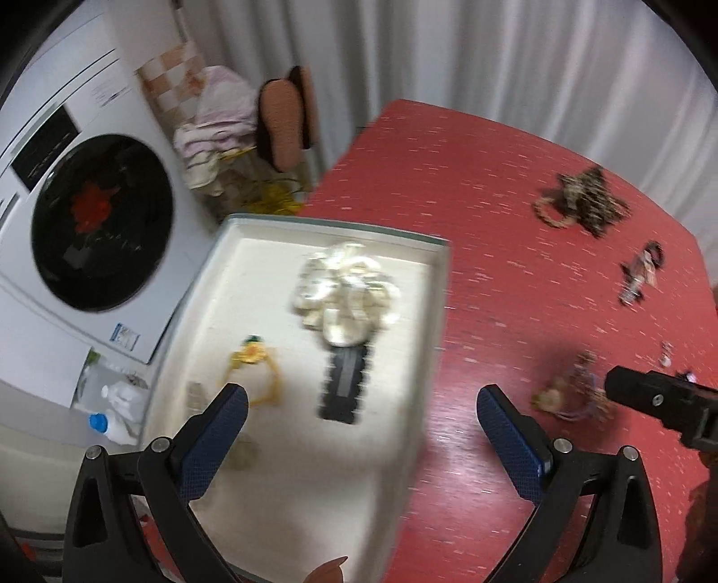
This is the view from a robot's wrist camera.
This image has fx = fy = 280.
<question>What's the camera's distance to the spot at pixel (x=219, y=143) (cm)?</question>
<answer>I'd say 50.1 cm.</answer>
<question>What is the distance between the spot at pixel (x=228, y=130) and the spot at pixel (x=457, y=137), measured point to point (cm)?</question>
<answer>About 51.0 cm apart.</answer>
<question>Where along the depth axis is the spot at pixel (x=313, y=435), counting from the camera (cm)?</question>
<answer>That's 18.4 cm.</answer>
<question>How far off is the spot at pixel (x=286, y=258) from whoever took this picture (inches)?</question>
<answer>Approximately 10.0 in.</answer>
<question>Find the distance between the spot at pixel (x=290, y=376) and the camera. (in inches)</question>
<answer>Depth: 8.0 in.</answer>
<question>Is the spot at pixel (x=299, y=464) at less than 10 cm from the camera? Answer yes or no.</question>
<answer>No.</answer>
